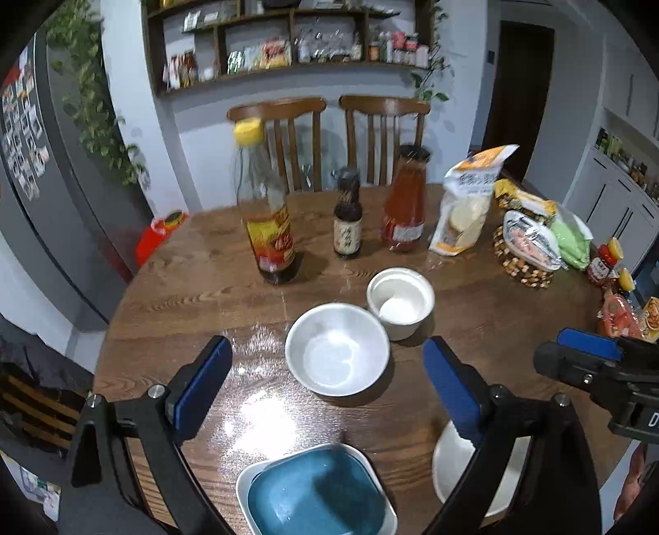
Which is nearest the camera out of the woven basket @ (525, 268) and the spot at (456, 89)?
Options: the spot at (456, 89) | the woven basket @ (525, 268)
the woven basket @ (525, 268)
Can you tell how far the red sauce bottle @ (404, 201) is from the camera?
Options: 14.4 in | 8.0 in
14.4 in
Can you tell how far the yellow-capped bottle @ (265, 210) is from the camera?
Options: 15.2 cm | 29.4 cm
29.4 cm
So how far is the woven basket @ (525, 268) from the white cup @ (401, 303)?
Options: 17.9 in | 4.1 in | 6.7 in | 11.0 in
11.0 in
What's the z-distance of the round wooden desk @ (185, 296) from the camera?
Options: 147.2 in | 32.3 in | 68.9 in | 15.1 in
15.1 in
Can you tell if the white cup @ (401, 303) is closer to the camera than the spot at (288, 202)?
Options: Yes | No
Yes
